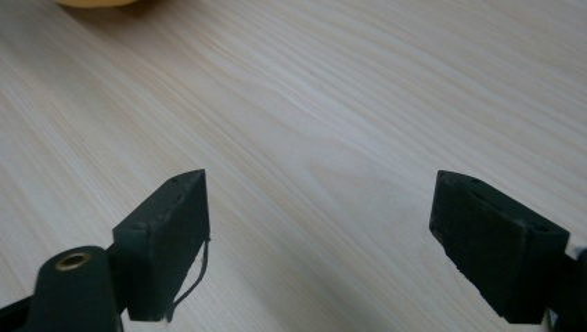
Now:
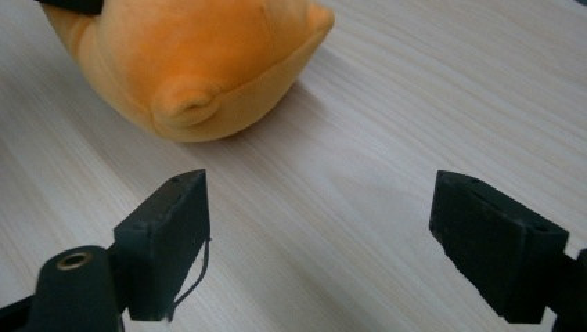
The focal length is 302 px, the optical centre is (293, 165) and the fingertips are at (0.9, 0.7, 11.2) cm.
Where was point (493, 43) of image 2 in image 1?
[474, 30]
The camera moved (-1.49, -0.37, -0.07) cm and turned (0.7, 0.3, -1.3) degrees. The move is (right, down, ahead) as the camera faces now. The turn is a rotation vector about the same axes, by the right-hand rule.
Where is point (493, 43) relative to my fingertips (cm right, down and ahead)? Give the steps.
In image 1: (474, 30)
Lens distortion: small
With the camera's turn undone = (474, 30) rotated by (-0.7, -0.3, 1.3) degrees = (474, 39)
Disparity in x = 474 - 493 = -19 px
Pixels from centre = 474 - 293 = 181 px
Depth = (focal length * move right - pixels from centre * move ahead) / disparity = (302 * (-1.49) - 181 * (-0.07)) / (-19) = (-449.98 - (-12.67)) / (-19) = -437.31 / (-19) = 23.0 cm
Right of the camera ~ 15.4 cm
Down from the camera ~ -9.4 cm
From the fingertips = (right, down, depth) - fingertips = (15.4, -9.4, 23.0) - (0.9, 0.7, 11.2) = (14.5, -10.1, 11.8) cm
Would closing now pinch that exact spot? no
